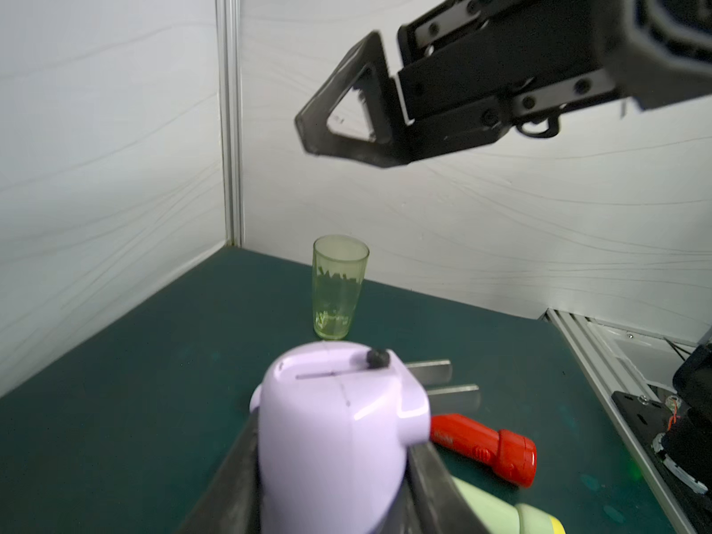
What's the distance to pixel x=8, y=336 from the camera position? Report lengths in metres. Maybe 0.330 metres.
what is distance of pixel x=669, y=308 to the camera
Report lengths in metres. I'd say 0.642 metres.
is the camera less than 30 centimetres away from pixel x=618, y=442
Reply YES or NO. NO
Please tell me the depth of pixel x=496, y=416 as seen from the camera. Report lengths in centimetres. It's roughly 40.9 centimetres from the lens.
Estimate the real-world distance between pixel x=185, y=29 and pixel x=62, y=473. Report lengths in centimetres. About 59.5 centimetres, straight-line.
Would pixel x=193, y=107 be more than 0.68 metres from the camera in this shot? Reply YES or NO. NO
